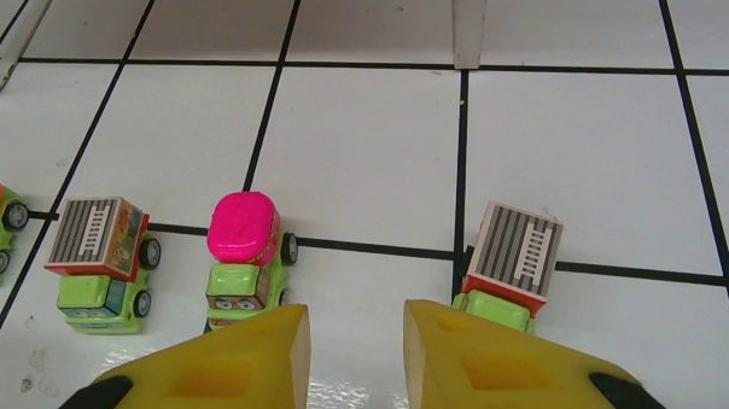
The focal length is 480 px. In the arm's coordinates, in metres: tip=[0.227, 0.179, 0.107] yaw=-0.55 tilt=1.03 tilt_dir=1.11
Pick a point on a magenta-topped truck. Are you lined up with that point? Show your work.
Magenta-topped truck: at (246, 253)
Going straight down, the gripper lands at: (397, 385)
Offset right in the picture ≈ -0.051 m
Offset up in the picture ≈ 0.043 m
Picture right, in the arm's axes = (cos(yaw), sin(yaw)) = (cos(-0.55), sin(-0.55)) = (0.853, -0.523)
Picture up, in the arm's axes = (-sin(yaw), cos(yaw)) = (0.523, 0.853)
Move = offset right × picture right + offset up × picture up = -0.051 × (0.853, -0.523) + 0.043 × (0.523, 0.853) = (-0.021, 0.063) m
Target = tip + move = (0.227, 0.179) + (-0.021, 0.063) = (0.206, 0.242) m
Length of the move = √((-0.021)² + 0.063²) = 0.066 m
Lined up (within 0.02 m)? 0.066 ≥ 0.02, so no
